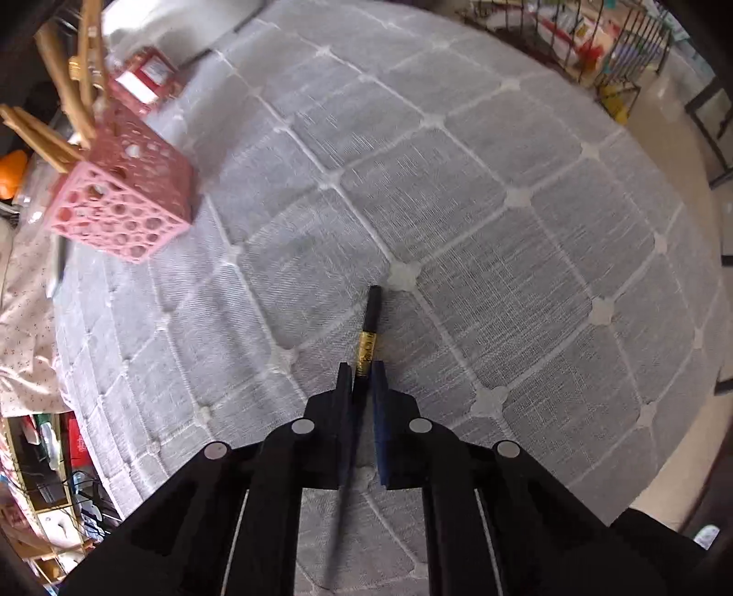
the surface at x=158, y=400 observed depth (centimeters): 14.7
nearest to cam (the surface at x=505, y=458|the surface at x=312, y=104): surface at x=505, y=458
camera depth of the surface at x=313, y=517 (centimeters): 11.2
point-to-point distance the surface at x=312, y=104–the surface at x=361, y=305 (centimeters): 14.2
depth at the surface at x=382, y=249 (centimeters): 12.7
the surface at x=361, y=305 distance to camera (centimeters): 12.5
